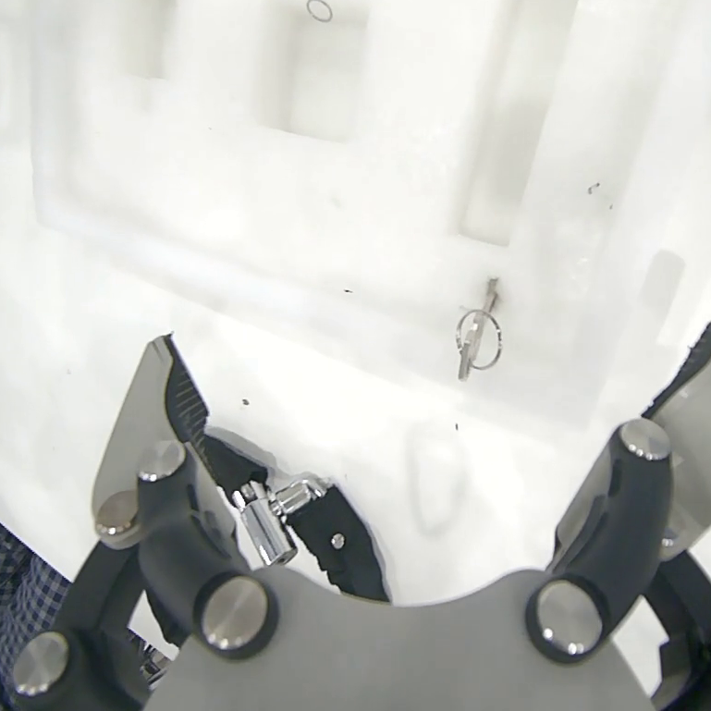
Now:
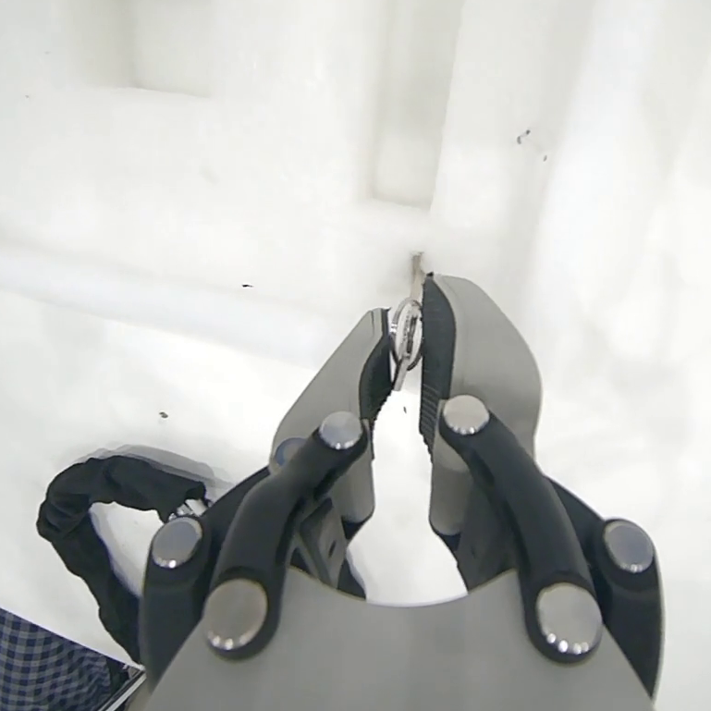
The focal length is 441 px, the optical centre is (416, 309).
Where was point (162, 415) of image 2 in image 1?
[244, 402]
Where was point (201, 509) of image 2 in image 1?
[261, 493]
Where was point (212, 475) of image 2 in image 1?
[274, 464]
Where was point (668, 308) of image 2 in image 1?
out of view
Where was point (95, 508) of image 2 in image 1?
hidden
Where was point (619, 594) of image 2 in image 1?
on the gripper
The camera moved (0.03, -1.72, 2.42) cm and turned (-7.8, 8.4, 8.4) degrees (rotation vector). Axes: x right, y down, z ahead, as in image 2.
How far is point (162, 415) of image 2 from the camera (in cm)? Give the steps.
In image 1: (244, 402)
Lens distortion: small
Without the rotation = (244, 402) rotated by (7.8, -8.4, -8.4) degrees = (182, 375)
Shift in y = 375 - 415 = -40 px
Pixels from centre = 375 - 309 = 66 px
Depth = (focal length * move down - pixels from centre * move ahead) / shift = (441 * (-1.72) - 66 * 2.42) / (-40) = (-758.52 - 159.72) / (-40) = -918.24 / (-40) = 23.0 cm
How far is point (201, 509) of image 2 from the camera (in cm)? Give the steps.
In image 1: (261, 493)
Lens distortion: small
Without the rotation = (261, 493) rotated by (7.8, -8.4, -8.4) degrees = (219, 460)
Shift in y = 460 - 509 = -49 px
Pixels from centre = 460 - 309 = 151 px
Depth = (focal length * move down - pixels from centre * move ahead) / shift = (441 * (-1.72) - 151 * 2.42) / (-49) = (-758.52 - 365.42) / (-49) = -1123.94 / (-49) = 22.9 cm
